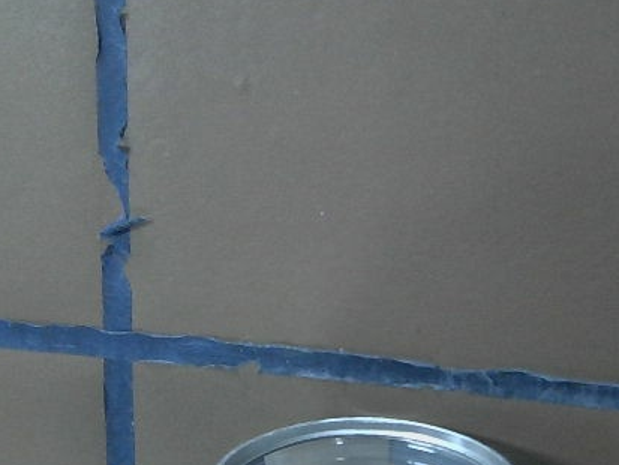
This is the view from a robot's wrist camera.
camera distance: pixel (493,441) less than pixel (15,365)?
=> yes
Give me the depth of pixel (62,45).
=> roughly 218 mm
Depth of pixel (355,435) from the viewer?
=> roughly 201 mm
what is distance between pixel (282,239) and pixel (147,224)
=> roughly 43 mm
